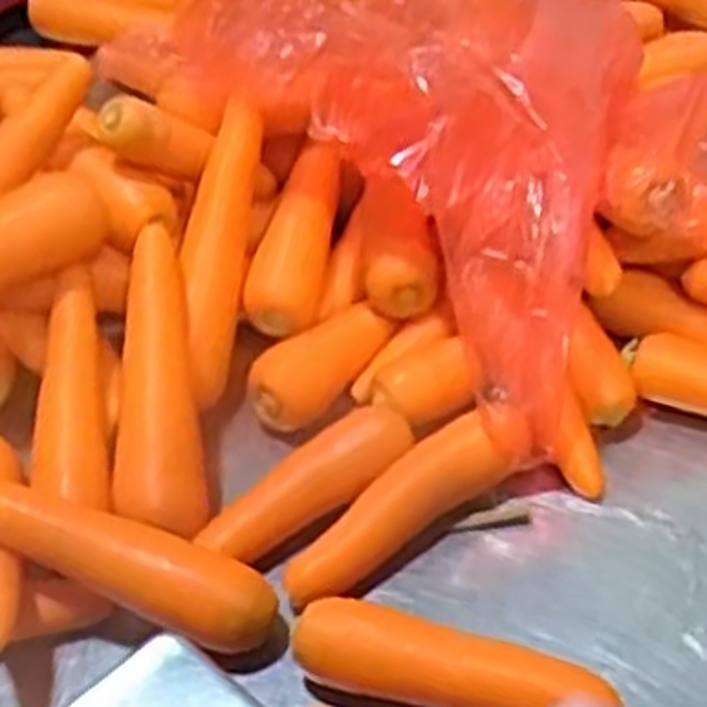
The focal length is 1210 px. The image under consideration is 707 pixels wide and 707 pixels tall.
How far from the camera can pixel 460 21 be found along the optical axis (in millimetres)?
783

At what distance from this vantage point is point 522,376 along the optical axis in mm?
685

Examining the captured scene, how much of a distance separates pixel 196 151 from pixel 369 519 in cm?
25.6

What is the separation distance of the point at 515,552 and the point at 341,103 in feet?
0.934

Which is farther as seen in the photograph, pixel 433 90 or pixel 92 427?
pixel 92 427

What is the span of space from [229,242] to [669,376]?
285mm

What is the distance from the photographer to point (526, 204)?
26.22 inches

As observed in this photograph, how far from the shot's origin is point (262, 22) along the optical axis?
29.87 inches

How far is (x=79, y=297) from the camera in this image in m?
0.733

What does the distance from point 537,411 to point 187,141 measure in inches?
10.58

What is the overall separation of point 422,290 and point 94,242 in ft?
0.637

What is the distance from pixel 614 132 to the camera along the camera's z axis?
0.744 metres

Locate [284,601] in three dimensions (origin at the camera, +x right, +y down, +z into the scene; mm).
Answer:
(-38, 136, 654)

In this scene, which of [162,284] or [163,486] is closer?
[163,486]

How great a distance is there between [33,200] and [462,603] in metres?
0.328

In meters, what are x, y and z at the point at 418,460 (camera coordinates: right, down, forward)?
(0.038, 0.062, 0.698)

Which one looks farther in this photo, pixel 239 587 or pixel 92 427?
pixel 92 427

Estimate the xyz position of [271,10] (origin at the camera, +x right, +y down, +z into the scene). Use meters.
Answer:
(-0.046, -0.199, 0.755)

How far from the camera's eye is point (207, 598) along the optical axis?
2.031ft

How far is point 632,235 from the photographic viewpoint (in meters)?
0.729

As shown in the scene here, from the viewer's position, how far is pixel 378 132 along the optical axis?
74.8 cm
